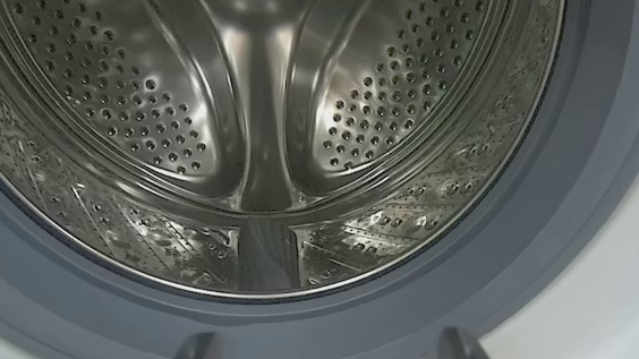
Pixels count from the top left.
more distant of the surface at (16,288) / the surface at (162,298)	The surface at (162,298)
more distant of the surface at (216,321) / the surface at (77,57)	The surface at (77,57)
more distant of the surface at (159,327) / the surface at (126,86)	The surface at (126,86)
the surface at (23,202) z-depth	290 millimetres
